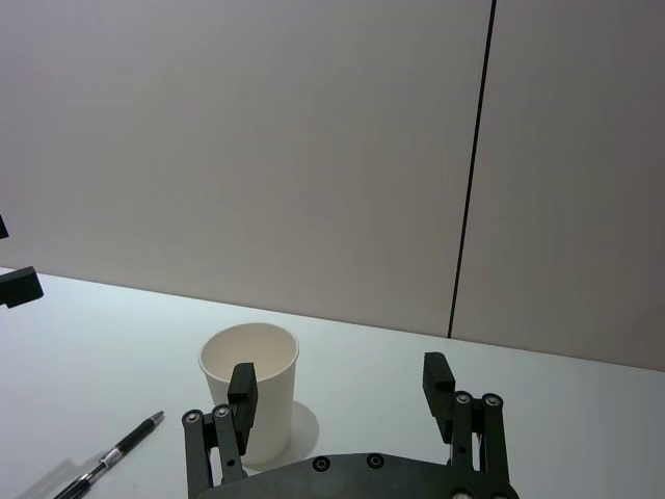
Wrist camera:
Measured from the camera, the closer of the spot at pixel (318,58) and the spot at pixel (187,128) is the spot at pixel (318,58).
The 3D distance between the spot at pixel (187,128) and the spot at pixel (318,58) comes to 21.1 centimeters.
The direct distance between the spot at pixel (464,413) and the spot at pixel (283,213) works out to 46.0 centimeters.
